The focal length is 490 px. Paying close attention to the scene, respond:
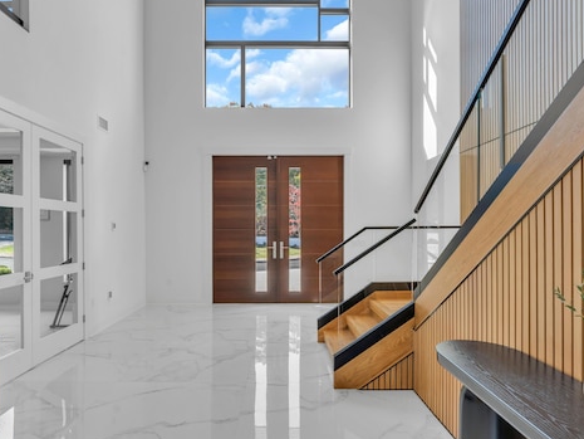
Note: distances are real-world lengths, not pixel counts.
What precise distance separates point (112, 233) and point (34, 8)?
299cm

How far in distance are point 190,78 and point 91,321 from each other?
4487mm

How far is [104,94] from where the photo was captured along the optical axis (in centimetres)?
654

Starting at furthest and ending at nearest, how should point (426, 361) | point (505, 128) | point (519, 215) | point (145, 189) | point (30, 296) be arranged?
point (145, 189)
point (30, 296)
point (426, 361)
point (505, 128)
point (519, 215)

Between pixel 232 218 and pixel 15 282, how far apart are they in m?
4.44

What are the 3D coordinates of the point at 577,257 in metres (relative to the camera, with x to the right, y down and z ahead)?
(1.11, 0.15, 1.95)

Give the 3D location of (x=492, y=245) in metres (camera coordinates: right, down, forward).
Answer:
(1.09, 0.14, 2.69)

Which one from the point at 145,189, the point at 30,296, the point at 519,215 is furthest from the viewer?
the point at 145,189

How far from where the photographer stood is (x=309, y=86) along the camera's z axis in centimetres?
870

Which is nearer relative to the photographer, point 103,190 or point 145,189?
point 103,190

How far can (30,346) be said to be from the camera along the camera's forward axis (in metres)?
4.55

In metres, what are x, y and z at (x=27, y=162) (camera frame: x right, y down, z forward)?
(-2.53, -0.54, 4.61)

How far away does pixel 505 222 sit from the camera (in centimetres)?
253

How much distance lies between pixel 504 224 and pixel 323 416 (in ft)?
5.89

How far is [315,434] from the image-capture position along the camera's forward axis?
308cm

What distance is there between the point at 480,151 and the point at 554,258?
1.13 m

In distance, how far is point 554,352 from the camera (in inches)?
80.4

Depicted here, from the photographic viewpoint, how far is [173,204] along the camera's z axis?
837 centimetres

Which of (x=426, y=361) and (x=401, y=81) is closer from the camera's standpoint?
(x=426, y=361)

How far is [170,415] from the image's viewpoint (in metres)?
3.39

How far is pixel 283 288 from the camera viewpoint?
852 cm

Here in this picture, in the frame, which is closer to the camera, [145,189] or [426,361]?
[426,361]

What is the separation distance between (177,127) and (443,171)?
5.67 metres
